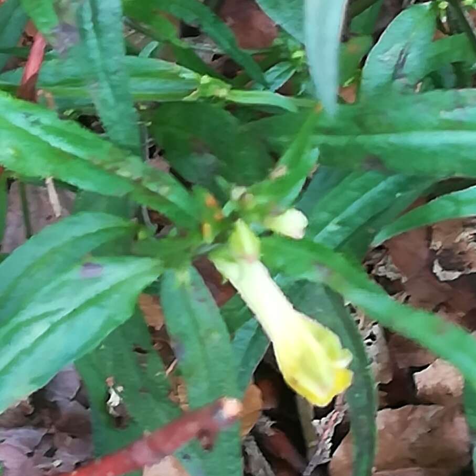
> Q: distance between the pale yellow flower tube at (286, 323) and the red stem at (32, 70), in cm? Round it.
4 centimeters
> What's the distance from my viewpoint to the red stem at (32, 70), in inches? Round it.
5 inches
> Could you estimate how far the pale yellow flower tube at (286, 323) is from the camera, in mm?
117 millimeters
